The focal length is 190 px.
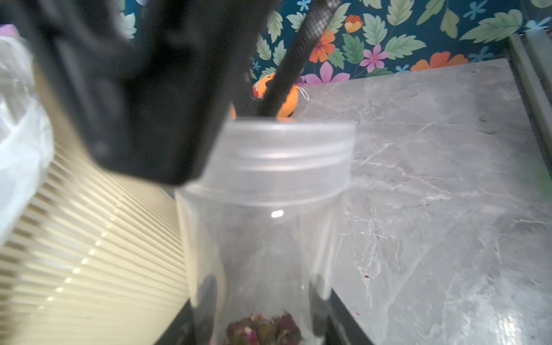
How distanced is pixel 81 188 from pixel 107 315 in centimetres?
10.5

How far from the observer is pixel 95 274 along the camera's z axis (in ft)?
0.488

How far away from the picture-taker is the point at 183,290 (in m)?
0.232

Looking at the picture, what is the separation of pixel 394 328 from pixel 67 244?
294mm

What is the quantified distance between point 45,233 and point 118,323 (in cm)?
10.4

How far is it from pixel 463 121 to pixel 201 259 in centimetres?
43.3

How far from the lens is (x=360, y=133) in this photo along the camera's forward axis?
37.3 centimetres

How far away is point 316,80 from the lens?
1.882 ft

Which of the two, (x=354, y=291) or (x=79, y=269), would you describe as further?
(x=354, y=291)

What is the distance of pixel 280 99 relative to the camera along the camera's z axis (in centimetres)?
6.9

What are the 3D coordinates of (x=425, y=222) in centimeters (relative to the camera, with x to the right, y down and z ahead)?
(20.2, 5.8, 24.4)

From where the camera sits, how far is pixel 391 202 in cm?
27.3

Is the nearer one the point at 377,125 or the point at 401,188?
the point at 401,188

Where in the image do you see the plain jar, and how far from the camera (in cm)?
(262, 238), 5.4 cm

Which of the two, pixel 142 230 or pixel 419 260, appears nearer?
pixel 142 230

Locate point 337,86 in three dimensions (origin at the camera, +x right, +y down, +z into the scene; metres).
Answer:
(0.179, -0.208, 0.488)

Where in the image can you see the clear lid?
(283,152)

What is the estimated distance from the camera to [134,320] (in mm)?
185

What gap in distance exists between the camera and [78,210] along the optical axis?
0.139 meters

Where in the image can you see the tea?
(262,328)
